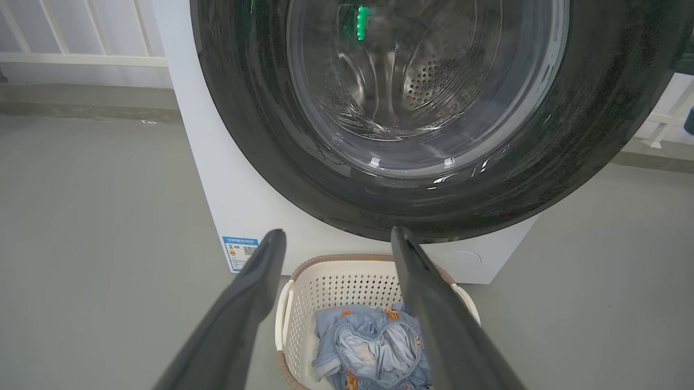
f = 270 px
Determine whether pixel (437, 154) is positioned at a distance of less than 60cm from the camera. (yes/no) yes
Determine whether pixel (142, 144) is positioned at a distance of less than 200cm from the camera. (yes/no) yes
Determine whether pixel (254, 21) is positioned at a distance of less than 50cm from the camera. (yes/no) yes
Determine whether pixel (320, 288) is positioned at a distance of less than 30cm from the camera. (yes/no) no
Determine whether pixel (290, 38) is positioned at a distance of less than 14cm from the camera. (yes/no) no
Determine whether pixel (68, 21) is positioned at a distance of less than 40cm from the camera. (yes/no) no
